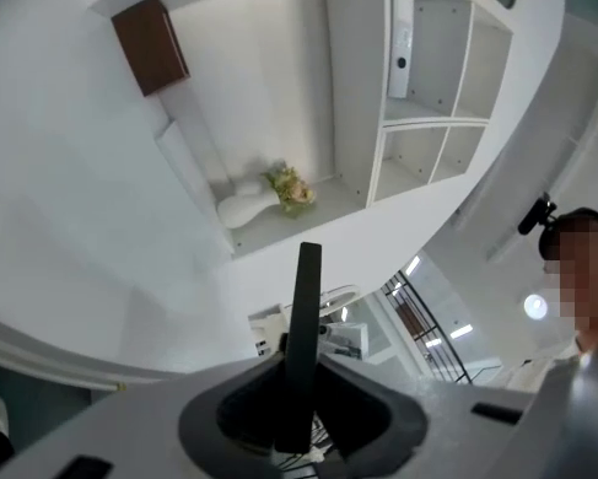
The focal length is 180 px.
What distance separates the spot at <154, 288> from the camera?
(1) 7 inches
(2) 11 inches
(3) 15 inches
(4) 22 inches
1
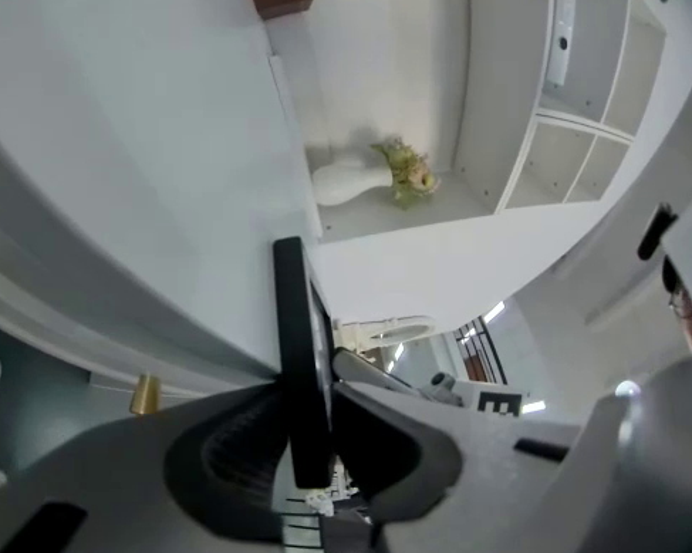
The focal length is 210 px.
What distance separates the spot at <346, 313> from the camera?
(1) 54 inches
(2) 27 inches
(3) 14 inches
1
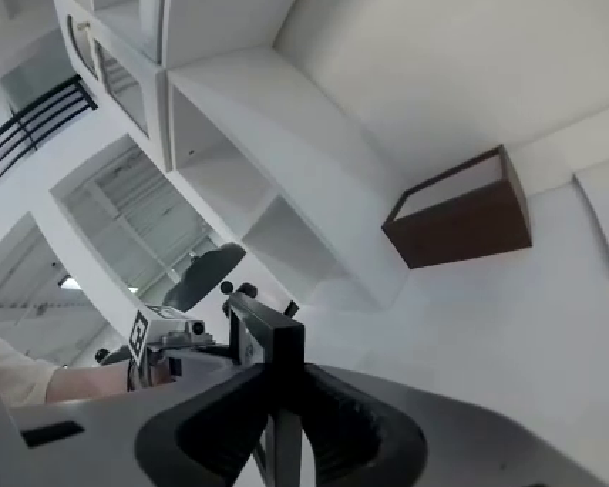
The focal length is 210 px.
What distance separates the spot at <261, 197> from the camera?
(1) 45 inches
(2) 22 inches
2
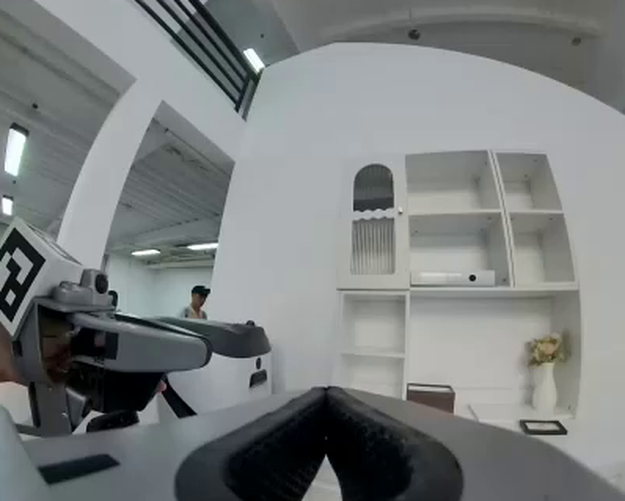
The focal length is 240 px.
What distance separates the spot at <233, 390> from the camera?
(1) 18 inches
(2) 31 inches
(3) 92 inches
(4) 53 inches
2
